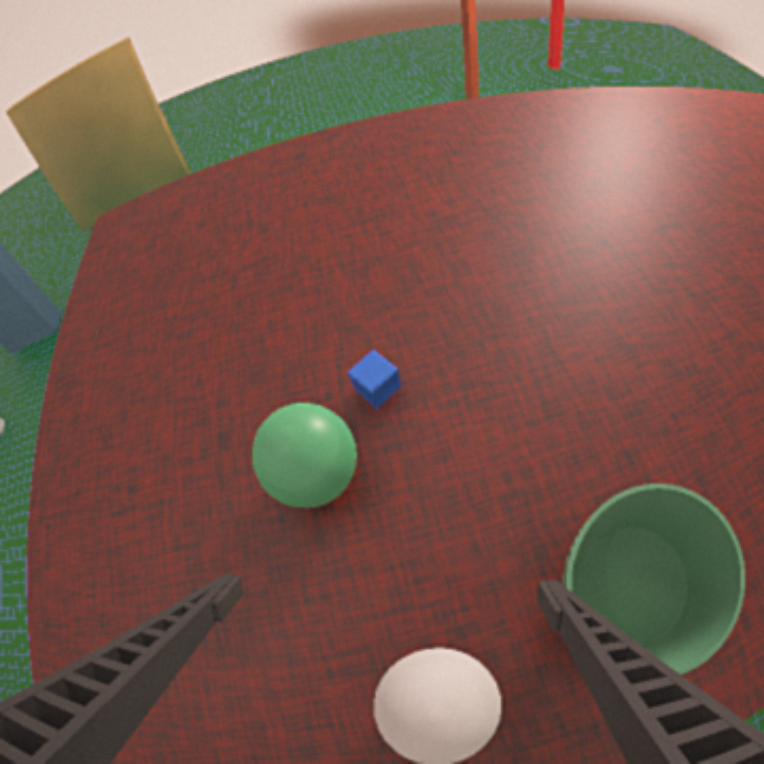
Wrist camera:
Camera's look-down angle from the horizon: 58°
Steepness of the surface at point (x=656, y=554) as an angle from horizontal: 0°
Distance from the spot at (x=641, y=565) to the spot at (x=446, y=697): 15.0 cm
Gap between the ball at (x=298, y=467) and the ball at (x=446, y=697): 10.5 cm
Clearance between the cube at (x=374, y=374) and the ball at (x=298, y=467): 3.0 cm
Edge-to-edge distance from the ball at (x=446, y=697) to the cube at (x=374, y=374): 17.0 cm
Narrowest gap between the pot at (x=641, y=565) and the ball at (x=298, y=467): 13.6 cm
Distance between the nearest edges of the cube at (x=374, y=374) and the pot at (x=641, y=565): 16.3 cm
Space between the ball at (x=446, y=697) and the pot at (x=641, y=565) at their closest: 4.8 cm
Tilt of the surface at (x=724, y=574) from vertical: 8°
